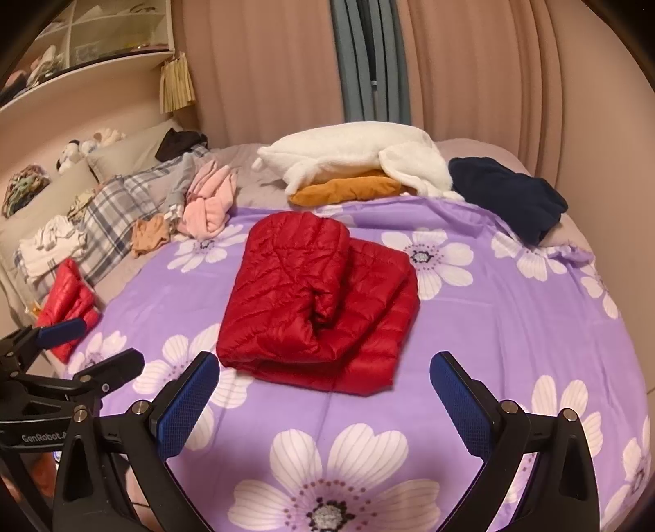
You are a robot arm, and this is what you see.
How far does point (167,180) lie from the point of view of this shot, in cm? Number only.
89
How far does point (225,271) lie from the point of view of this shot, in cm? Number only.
58
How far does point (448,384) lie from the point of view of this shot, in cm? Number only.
9
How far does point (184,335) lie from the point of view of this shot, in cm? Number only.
43
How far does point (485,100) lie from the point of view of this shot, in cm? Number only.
85
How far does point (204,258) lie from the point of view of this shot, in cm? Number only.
64
